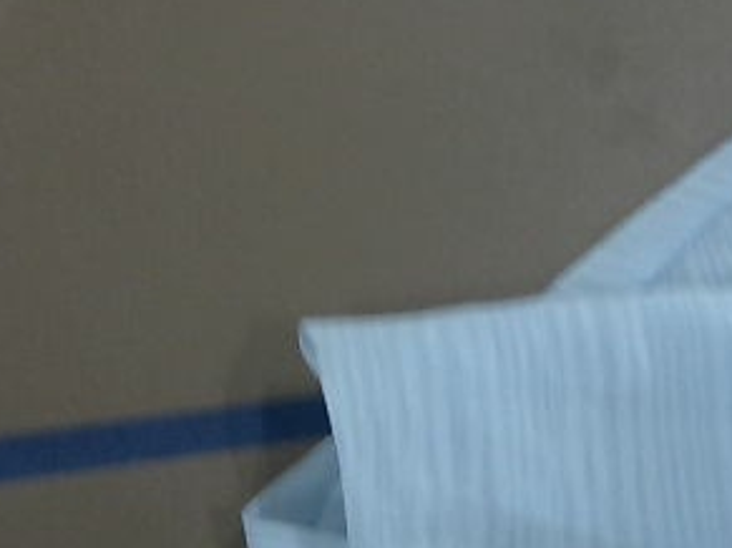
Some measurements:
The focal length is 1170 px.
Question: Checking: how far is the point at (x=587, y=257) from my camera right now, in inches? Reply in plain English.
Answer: 10.6 inches.

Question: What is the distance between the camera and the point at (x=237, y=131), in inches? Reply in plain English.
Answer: The camera is 11.0 inches from the point at (x=237, y=131).

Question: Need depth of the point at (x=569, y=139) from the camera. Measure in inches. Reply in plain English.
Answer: Its depth is about 11.3 inches.

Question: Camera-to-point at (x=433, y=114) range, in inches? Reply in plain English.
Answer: Its depth is about 11.2 inches.

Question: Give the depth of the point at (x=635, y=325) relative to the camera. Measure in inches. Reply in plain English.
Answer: It's roughly 10.0 inches from the lens.

